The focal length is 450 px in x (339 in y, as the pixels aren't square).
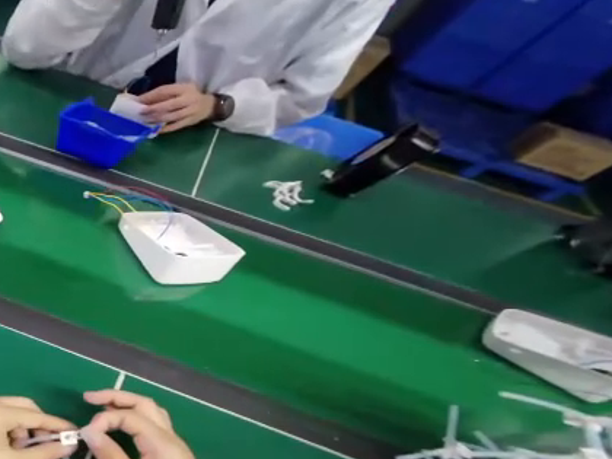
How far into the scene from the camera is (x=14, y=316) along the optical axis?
14.28 inches

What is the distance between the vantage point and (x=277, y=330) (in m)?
0.573

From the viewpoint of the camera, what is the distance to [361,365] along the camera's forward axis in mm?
598

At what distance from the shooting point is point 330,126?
6.267ft

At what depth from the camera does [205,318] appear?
523mm

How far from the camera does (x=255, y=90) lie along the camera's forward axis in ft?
3.126

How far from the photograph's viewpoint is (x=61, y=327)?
0.388 meters

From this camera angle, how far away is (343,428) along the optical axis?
1.611 ft
